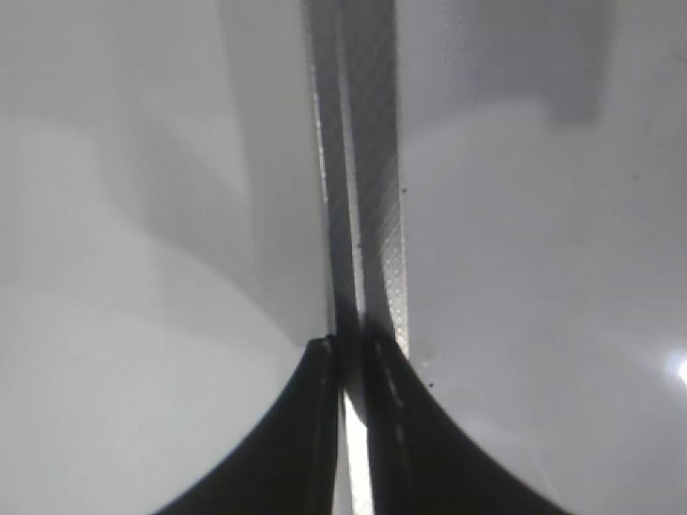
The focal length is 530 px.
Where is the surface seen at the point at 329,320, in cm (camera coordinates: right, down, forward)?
(-0.3, 1.8, 11.7)

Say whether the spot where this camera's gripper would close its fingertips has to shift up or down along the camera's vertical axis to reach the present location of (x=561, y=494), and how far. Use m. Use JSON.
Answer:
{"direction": "down", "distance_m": 0.033}

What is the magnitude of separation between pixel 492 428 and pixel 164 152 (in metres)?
0.10

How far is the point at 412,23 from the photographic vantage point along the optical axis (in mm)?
92

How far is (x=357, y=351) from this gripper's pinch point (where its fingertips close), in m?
0.01

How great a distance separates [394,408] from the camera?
8.7 centimetres

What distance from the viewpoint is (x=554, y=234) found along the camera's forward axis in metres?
0.11

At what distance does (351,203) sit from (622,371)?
8.0 centimetres

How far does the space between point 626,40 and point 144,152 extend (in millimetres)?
92

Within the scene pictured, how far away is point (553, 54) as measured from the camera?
0.318 feet

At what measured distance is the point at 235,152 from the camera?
0.10 m

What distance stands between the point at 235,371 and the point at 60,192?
53 millimetres

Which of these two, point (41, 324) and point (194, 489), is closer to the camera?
point (194, 489)

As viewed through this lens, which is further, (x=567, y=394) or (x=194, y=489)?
(x=567, y=394)

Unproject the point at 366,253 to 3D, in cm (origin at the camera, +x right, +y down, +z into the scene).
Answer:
(0.5, 0.3, 10.8)

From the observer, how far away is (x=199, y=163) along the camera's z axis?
0.341 ft

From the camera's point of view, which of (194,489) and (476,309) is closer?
(194,489)

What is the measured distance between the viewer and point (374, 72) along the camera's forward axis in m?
0.09

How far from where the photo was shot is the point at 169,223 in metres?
0.11

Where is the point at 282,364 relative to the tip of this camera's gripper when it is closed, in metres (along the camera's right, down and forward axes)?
(-0.017, -0.006, 0.003)

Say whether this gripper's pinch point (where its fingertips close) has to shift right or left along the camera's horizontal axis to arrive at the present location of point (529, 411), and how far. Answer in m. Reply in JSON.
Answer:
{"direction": "right", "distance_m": 0.043}

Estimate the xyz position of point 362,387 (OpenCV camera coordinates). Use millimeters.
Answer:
(4, 34, 120)

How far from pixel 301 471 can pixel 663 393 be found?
0.10m

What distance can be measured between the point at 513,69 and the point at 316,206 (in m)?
0.04

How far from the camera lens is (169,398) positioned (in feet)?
0.40
